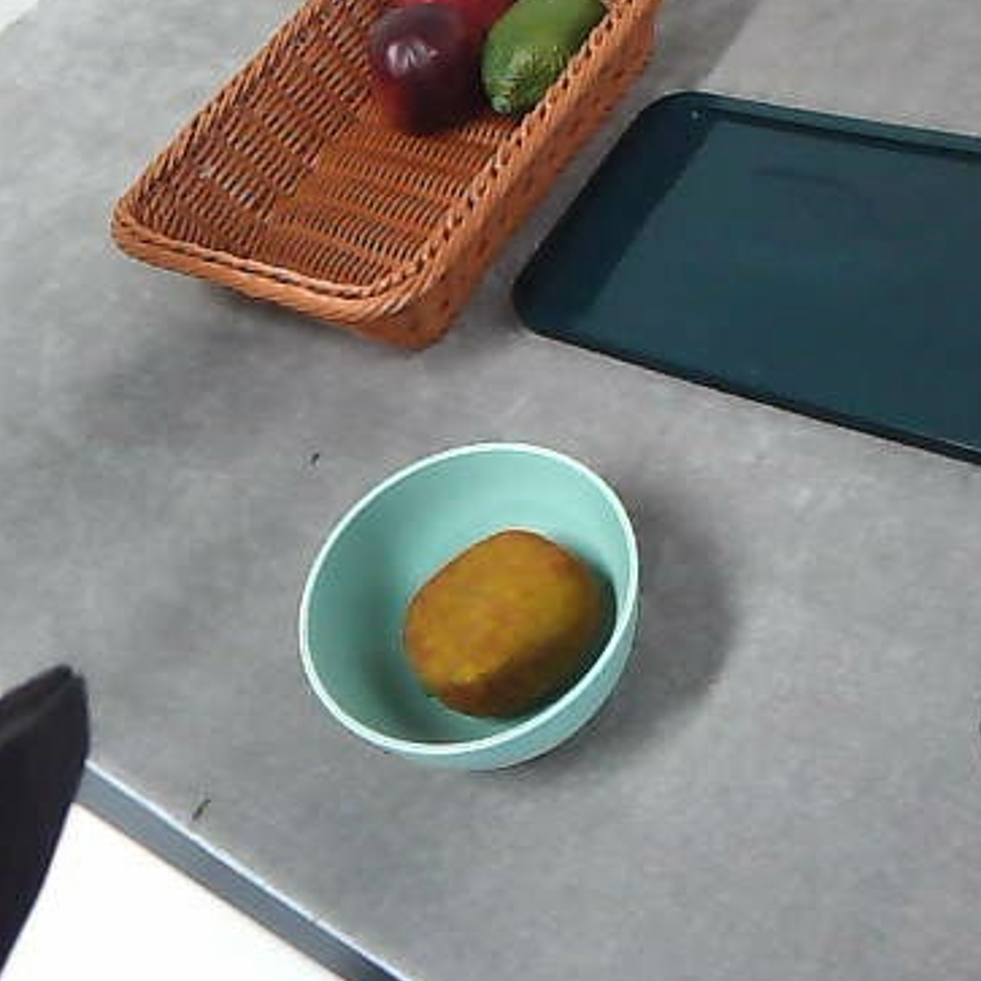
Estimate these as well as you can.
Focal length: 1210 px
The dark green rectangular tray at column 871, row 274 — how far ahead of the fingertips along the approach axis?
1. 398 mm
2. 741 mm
1
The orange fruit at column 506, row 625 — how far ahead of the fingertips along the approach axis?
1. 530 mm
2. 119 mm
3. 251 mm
3
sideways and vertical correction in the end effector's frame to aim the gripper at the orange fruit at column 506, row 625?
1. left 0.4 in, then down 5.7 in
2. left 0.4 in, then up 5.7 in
1
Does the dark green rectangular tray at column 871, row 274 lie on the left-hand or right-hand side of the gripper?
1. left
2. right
2
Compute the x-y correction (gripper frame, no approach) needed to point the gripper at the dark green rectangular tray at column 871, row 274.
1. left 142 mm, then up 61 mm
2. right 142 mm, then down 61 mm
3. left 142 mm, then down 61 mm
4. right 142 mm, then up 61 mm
2
